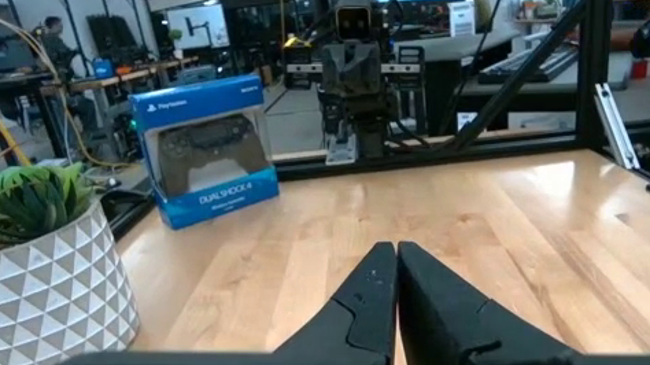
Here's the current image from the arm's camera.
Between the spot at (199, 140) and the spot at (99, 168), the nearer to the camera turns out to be the spot at (199, 140).
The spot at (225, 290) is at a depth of forty-seven centimetres.
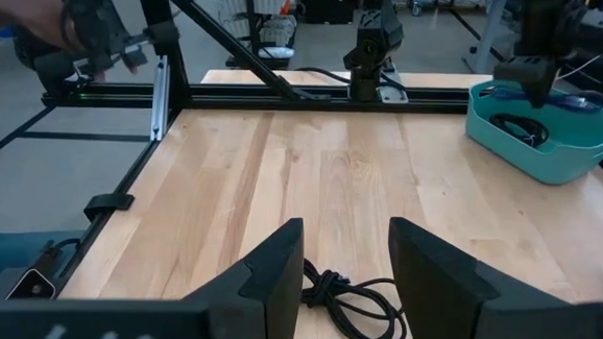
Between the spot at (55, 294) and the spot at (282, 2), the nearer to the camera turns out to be the spot at (55, 294).
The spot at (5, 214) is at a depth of one hundred fifty-four centimetres.
